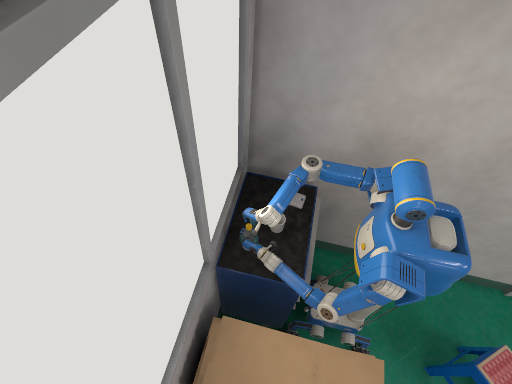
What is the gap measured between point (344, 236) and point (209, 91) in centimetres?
187.9

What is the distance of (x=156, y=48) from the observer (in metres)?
0.524

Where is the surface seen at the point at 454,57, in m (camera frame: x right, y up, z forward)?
(0.783, 0.530, 1.201)

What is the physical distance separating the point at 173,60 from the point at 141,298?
518mm

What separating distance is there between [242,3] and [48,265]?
3.051 feet

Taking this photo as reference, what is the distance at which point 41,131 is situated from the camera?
1.069ft

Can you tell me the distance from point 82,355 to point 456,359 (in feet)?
7.818

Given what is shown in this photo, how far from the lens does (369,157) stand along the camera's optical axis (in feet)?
5.610

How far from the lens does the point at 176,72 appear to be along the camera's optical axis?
0.566 meters

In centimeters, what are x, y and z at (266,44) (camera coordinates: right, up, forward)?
(4.6, 64.5, 133.2)

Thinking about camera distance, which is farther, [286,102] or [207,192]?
[286,102]

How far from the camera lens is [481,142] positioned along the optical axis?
147.3 centimetres

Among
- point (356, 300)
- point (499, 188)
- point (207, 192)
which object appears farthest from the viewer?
point (499, 188)

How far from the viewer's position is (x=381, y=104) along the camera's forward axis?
1.434 m

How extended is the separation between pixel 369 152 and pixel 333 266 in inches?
47.83

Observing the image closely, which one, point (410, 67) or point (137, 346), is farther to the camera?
point (410, 67)

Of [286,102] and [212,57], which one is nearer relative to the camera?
[212,57]

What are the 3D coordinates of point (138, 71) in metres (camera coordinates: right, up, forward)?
(-0.187, 0.192, 0.485)

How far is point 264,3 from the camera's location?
1.203 meters

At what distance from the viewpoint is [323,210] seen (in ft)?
7.246

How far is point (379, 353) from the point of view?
2185 millimetres

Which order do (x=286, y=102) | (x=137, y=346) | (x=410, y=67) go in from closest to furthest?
(x=137, y=346)
(x=410, y=67)
(x=286, y=102)

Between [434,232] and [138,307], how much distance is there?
3.463ft
